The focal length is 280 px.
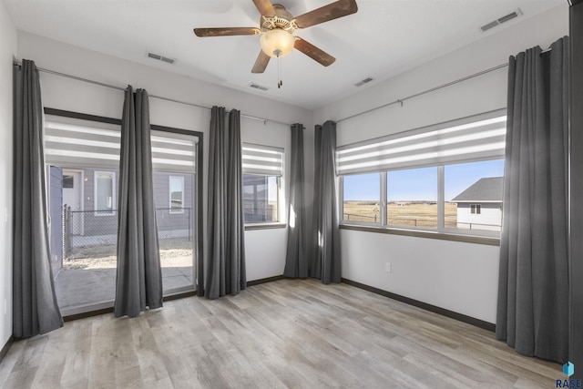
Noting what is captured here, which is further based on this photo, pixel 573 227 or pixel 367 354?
pixel 367 354

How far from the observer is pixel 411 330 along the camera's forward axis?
2.76 m

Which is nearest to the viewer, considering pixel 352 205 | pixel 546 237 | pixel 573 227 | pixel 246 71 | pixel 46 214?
pixel 573 227

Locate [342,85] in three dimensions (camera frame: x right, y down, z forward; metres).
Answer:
(0.72, -1.53, 3.96)

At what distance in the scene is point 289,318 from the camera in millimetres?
3072

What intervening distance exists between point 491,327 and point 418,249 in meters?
0.99

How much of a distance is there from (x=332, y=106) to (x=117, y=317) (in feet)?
13.4

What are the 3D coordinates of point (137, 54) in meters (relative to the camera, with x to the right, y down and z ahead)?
(-1.71, -1.56, 3.14)

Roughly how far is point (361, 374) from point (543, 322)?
60.7 inches

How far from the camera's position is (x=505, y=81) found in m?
2.68

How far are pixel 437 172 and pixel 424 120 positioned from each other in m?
0.63

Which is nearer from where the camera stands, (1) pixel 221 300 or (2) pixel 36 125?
(2) pixel 36 125

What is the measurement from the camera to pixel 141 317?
3057 millimetres

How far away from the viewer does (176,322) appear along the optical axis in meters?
2.94

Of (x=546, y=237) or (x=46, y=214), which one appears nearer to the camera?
(x=546, y=237)

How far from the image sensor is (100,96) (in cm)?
312

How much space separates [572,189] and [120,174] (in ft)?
11.5

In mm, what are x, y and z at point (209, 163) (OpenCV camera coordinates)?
(-1088, -413, 3775)

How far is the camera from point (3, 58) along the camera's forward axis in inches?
91.3

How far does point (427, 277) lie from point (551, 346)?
1.17 m

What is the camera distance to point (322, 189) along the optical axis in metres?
4.50

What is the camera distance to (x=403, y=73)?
3.57 meters

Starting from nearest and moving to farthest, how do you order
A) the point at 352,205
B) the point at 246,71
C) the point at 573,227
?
the point at 573,227
the point at 246,71
the point at 352,205
